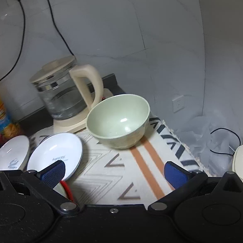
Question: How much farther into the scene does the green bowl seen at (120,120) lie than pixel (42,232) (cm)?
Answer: 37.4 centimeters

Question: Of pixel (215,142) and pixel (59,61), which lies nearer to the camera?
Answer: Pixel (59,61)

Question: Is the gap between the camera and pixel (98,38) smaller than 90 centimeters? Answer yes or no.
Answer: Yes

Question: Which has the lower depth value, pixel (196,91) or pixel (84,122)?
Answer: Pixel (84,122)

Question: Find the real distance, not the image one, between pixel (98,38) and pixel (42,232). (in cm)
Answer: 58.0 centimeters

